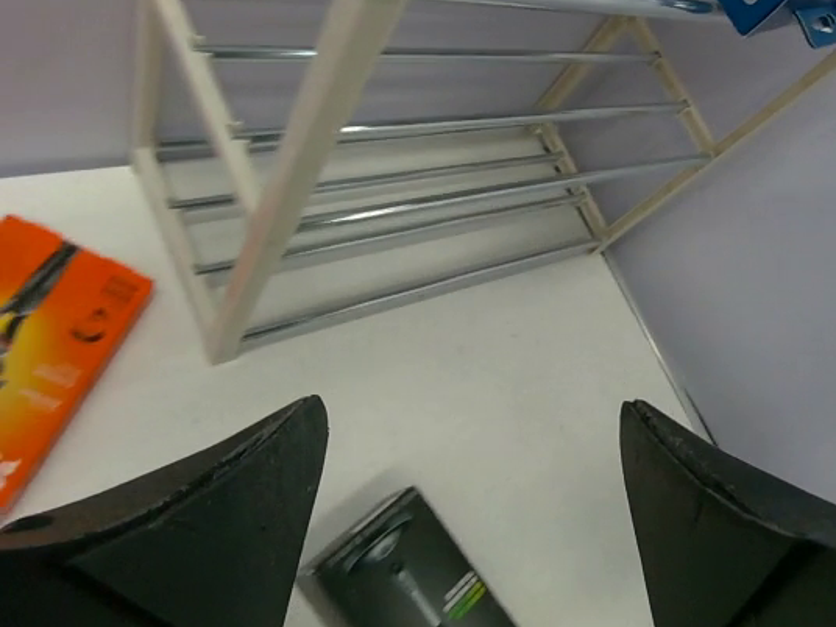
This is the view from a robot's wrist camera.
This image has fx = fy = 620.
If a crop box centered on the black-and-lime pack @ (393, 588) were slid until it was centered on the orange pack @ (70, 301), would it slide right or left?
left
Cutting the photo along a vertical line between the orange pack @ (70, 301) and the black-and-lime pack @ (393, 588), which half, left or right, would the orange pack @ (70, 301) end up in?
left
If a horizontal line swept down the image from its top edge, which would it touch first, the black-and-lime pack @ (393, 588) or the orange pack @ (70, 301)?
the orange pack
Pushing a blind up over this picture from the bottom, which disappears first: the orange pack @ (70, 301) or the black-and-lime pack @ (393, 588)?
the black-and-lime pack
